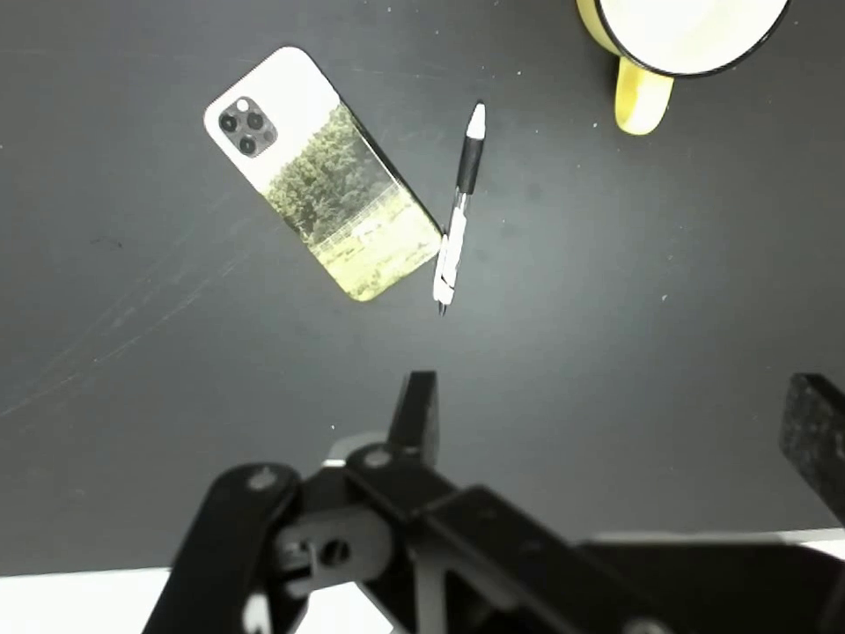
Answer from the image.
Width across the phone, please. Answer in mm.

About 76 mm

